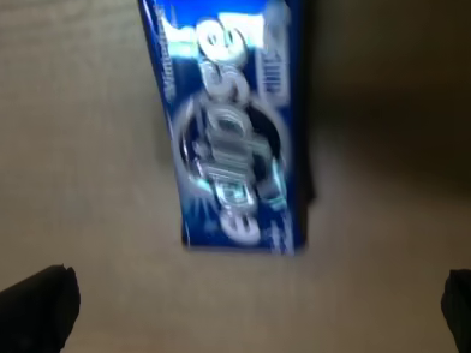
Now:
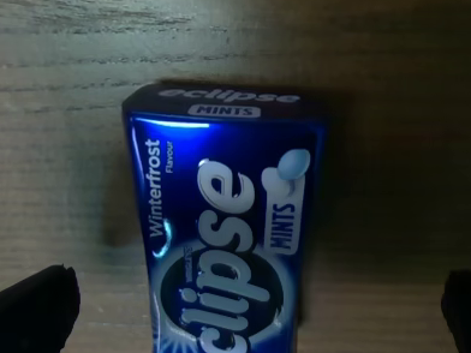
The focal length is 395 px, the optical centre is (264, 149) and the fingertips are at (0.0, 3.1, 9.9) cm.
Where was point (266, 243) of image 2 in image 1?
[260, 91]
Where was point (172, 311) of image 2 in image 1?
[191, 166]
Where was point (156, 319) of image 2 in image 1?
[180, 176]
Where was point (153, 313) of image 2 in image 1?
[176, 169]
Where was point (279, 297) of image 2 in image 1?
[277, 145]
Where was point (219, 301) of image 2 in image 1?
[227, 153]
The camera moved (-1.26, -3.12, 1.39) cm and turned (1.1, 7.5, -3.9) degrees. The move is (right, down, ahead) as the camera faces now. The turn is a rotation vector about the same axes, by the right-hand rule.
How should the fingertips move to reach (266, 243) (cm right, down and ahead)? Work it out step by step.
Match in image 1: (260, 91)
Lens distortion: small
Without the rotation = (260, 91) rotated by (-1.1, -7.5, 3.9) degrees = (212, 96)
Parallax in y = 96 - 243 = -147 px
Pixels from centre = 96 - 149 = -53 px
Depth = (focal length * move down - pixels from centre * move ahead) / parallax = (395 * (-3.12) - (-53) * 1.39) / (-147) = (-1232.4 - (-73.67)) / (-147) = -1158.73 / (-147) = 7.9 cm
Right of the camera = (x - centre x) * depth / focal length = (266 - 264) * 7.9 / 395 = 0.0 cm
Down from the camera = (y - centre y) * depth / focal length = (243 - 149) * 7.9 / 395 = 1.9 cm
Offset = (right, down, depth) - fingertips = (0.0, 1.9, 7.9) - (0.0, 3.1, 9.9) = (0.0, -1.2, -2.0) cm
If I closed now, would that point be between the fingertips? no
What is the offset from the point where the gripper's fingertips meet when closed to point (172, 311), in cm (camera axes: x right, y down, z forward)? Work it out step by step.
Match in image 1: (191, 166)
Lens distortion: small
Without the rotation = (191, 166) rotated by (-1.1, -7.5, 3.9) degrees = (135, 167)
Parallax in y = 167 - 311 = -144 px
Pixels from centre = 167 - 149 = 18 px
Depth = (focal length * move down - pixels from centre * move ahead) / parallax = (395 * (-3.12) - 18 * 1.39) / (-144) = (-1232.4 - 25.02) / (-144) = -1257.42 / (-144) = 8.7 cm
Right of the camera = (x - centre x) * depth / focal length = (172 - 264) * 8.7 / 395 = -2.0 cm
Down from the camera = (y - centre y) * depth / focal length = (311 - 149) * 8.7 / 395 = 3.6 cm
Offset = (right, down, depth) - fingertips = (-2.0, 3.6, 8.7) - (0.0, 3.1, 9.9) = (-2.0, 0.5, -1.2) cm
If I closed now, would that point be between the fingertips? maybe
